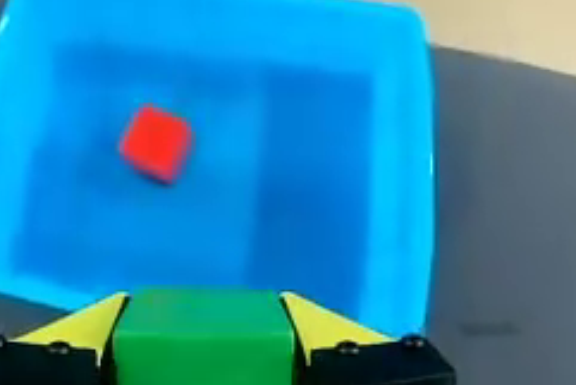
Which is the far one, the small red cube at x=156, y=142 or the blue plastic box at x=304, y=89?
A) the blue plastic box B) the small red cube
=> A
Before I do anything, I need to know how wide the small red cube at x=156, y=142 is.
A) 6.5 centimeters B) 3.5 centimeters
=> B
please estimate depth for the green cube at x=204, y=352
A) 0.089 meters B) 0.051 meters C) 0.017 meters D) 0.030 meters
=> A
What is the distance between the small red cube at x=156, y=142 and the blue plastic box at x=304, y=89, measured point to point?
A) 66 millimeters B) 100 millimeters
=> B
